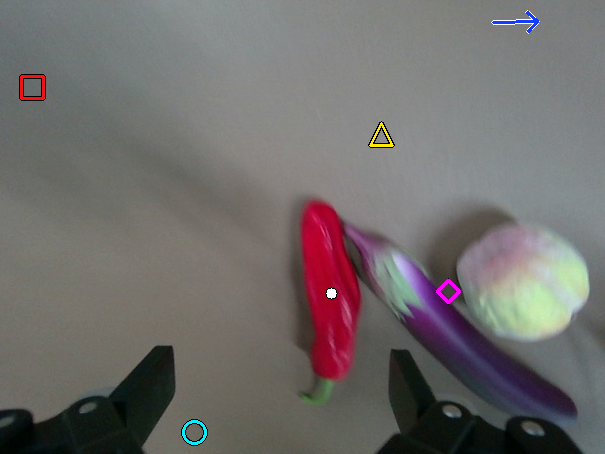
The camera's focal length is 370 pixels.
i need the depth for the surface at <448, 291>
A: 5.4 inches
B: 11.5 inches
B
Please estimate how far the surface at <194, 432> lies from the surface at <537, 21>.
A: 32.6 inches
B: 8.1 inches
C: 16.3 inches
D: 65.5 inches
C
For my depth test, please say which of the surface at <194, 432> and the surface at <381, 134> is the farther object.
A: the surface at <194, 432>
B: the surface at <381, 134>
A
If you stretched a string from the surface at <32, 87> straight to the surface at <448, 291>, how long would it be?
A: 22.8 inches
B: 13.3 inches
B
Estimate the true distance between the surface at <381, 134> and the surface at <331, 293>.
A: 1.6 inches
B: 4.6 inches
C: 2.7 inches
B
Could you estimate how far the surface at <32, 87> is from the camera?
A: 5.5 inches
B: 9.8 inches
B
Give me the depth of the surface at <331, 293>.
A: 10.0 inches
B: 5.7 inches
A
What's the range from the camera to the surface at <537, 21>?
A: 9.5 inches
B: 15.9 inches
A
